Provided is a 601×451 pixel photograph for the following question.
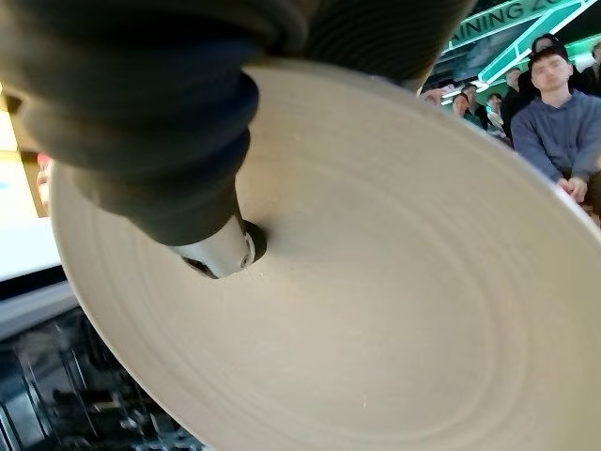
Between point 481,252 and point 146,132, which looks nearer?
point 146,132

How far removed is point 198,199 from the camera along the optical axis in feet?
0.21

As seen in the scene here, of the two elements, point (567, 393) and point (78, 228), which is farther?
point (78, 228)

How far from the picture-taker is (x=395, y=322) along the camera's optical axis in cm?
12.2

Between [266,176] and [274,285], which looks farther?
[274,285]

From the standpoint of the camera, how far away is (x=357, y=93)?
0.208ft

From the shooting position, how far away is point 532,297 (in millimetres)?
77

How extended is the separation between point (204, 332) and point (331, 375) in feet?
0.23

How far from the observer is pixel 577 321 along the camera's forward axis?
72 mm

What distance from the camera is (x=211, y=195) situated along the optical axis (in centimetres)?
6.5

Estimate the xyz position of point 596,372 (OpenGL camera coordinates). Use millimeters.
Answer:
(78, -34, -73)

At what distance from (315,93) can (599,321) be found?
8.5cm

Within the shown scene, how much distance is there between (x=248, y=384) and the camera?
163mm

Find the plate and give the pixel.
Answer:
(375, 309)

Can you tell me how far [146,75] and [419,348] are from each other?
0.414ft

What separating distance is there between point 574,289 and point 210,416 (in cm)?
17.8

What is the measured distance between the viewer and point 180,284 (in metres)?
0.14

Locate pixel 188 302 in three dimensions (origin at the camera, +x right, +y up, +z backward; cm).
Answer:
(-4.9, -3.2, -14.8)
